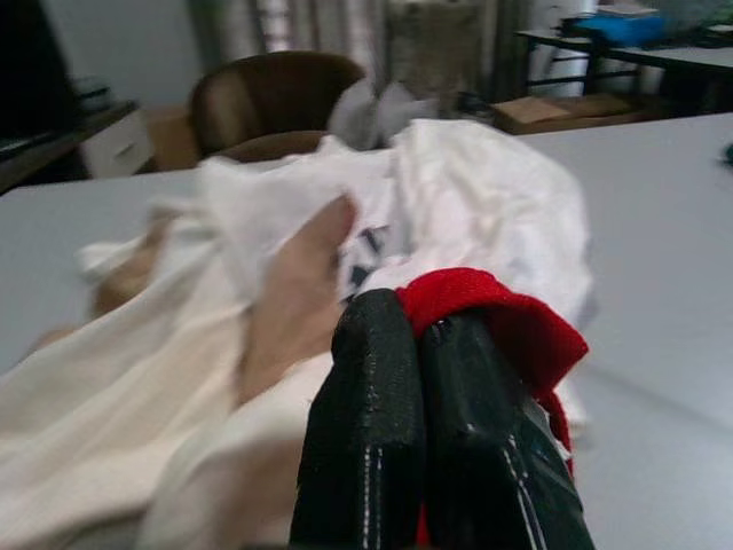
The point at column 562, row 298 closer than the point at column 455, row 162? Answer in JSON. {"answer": true}
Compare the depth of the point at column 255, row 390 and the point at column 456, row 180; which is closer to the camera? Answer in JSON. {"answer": "point at column 255, row 390"}
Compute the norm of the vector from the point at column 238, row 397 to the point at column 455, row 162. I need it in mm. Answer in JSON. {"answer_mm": 454}
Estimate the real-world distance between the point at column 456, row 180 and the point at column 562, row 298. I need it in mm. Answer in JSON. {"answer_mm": 252}
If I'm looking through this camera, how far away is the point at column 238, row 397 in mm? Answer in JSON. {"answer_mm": 229}
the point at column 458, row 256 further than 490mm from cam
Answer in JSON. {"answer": false}
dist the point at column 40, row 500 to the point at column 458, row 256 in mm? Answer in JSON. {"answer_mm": 283}
